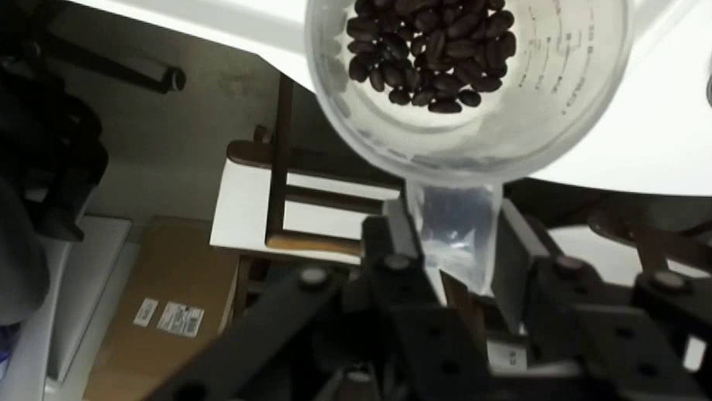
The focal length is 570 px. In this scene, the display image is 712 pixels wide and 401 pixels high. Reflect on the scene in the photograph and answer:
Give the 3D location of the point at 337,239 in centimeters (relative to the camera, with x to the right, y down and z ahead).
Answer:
(-3.4, 7.3, 106.1)

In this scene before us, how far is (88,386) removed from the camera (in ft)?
5.908

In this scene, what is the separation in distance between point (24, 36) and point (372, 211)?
3.305ft

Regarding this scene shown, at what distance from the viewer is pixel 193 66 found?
162.4 cm

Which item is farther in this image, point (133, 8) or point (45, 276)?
point (45, 276)

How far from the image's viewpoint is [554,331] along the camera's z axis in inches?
4.52

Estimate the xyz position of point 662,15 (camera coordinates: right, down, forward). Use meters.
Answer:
(0.187, -0.113, 0.347)

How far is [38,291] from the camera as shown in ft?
3.264

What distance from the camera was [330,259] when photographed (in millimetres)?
1136

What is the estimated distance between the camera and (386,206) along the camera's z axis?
163 mm

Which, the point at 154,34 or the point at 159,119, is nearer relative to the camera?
the point at 154,34

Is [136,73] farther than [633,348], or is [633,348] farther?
[136,73]

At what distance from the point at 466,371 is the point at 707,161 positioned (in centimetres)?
48.7

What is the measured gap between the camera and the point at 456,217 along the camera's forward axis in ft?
0.523

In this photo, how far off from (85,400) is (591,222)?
158.2 centimetres

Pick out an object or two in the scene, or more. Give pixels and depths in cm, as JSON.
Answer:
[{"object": "colorless jar", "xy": [568, 73], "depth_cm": 15.3}]

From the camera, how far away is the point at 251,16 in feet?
1.396

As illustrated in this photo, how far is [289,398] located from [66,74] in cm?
189.0
